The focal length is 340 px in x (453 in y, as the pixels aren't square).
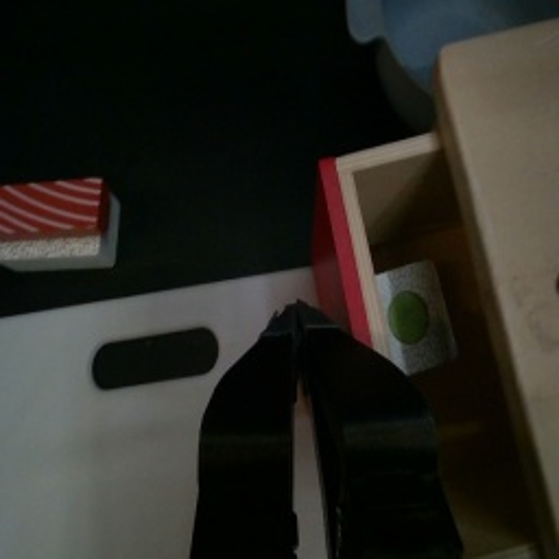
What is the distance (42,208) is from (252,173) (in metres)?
0.135

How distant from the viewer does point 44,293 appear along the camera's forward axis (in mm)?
227

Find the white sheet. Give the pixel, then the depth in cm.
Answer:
(132, 437), 20.6 cm

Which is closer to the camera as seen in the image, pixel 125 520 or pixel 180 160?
pixel 125 520

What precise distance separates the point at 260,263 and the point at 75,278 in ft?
0.411

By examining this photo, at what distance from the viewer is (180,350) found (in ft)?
0.712

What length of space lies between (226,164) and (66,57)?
0.495 feet

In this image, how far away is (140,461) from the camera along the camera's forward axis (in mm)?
203

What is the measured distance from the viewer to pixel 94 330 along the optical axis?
0.221 metres

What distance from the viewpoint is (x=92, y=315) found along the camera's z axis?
22.3 cm

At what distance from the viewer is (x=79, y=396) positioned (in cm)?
21.2

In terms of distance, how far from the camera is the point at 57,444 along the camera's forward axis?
8.14 inches

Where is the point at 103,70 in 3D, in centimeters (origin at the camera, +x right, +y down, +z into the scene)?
(-13.8, -12.1, 26.4)

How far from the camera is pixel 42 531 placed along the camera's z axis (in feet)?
0.645

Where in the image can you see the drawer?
(389, 245)

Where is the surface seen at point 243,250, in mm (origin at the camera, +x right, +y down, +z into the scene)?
(-25, -14, 228)

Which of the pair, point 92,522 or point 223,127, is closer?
point 92,522

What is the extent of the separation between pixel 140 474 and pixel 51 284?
4.46 inches

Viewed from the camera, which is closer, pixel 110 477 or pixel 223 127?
pixel 110 477

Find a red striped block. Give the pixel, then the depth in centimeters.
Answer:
(57, 215), 21.3 centimeters
